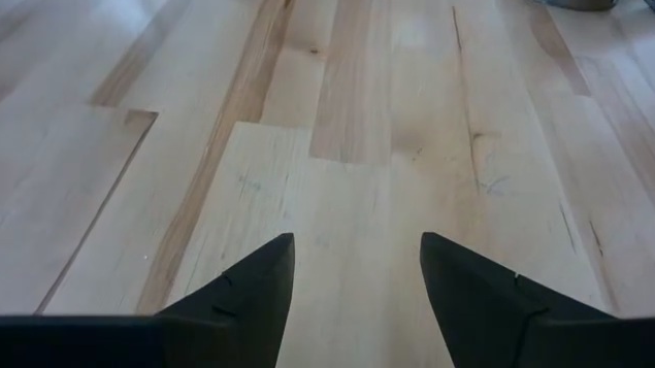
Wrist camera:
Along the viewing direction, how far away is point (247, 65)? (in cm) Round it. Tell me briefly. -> The estimated depth of point (247, 65) from the camera is 22cm.
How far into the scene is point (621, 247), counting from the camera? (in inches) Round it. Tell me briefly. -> Relative to the camera, point (621, 247) sits at a depth of 6in.
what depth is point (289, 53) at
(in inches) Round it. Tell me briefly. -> Point (289, 53) has a depth from the camera of 9in.
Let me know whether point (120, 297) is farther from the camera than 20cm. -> no
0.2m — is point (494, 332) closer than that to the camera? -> yes
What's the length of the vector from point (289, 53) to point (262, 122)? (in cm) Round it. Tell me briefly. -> Point (289, 53) and point (262, 122) are 7cm apart.
